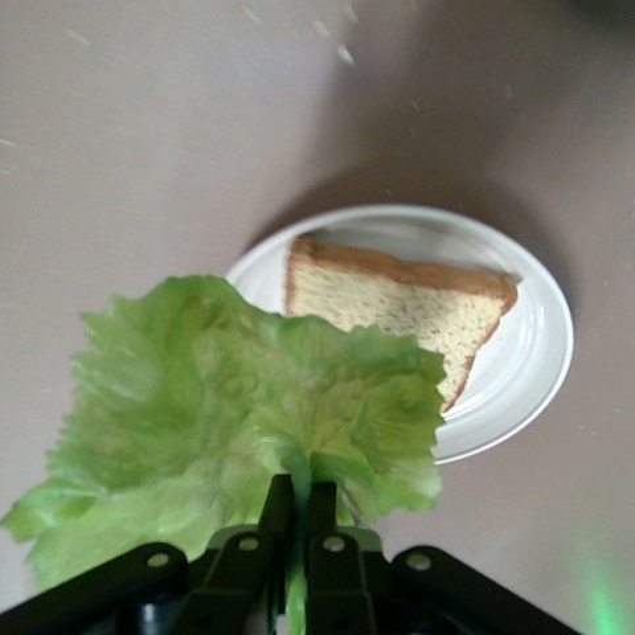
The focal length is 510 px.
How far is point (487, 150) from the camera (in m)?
0.226
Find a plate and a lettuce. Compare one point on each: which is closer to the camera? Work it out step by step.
Plate: pixel (517, 373), depth ≈ 29.4 cm
Lettuce: pixel (209, 396), depth ≈ 15.3 cm
Depths: 15.3 < 29.4
Answer: lettuce
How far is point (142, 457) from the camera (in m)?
0.147
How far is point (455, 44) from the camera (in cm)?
19.9
